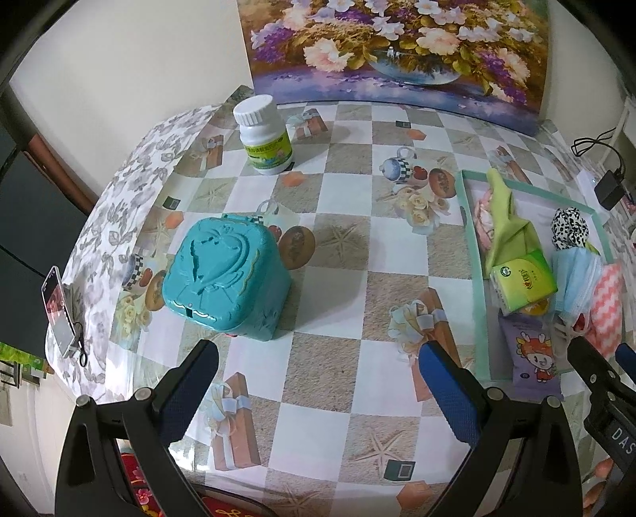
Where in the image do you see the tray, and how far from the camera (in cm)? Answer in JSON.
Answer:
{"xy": [479, 302], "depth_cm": 18.7}

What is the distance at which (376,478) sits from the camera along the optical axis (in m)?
0.149

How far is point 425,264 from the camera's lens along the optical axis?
0.228m

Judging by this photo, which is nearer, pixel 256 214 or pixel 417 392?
pixel 417 392

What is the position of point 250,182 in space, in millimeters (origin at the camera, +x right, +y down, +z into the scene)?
(-91, -125, 309)

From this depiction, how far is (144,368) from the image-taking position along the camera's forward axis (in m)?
0.216

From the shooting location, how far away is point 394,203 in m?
0.263

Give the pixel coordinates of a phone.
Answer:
(58,310)

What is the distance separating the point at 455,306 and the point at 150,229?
38.4cm

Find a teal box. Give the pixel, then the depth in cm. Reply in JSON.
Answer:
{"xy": [227, 276], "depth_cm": 15.2}

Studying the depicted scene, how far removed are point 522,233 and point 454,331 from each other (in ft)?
0.409

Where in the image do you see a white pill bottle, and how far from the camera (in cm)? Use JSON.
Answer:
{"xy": [264, 135], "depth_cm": 24.9}

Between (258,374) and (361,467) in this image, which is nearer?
(361,467)

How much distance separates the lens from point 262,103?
223mm

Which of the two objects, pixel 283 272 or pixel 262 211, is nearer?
pixel 283 272

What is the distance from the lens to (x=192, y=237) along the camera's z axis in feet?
0.555

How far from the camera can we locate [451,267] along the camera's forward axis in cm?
22.3

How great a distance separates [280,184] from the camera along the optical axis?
29.9 centimetres

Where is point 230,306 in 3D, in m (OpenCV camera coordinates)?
(-0.053, 0.020, 0.144)

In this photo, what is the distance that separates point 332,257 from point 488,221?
0.173 metres

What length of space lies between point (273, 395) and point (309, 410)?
3.5cm
